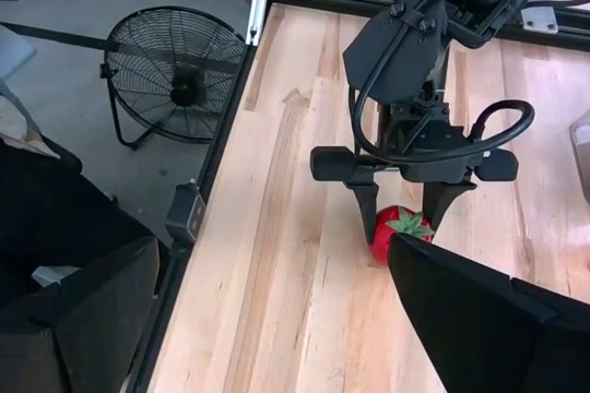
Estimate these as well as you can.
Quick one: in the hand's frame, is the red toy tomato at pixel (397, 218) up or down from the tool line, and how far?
down 9.6 centimetres

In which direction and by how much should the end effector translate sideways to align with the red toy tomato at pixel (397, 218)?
right 14.1 centimetres

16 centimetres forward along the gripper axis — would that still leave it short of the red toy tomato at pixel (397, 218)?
yes

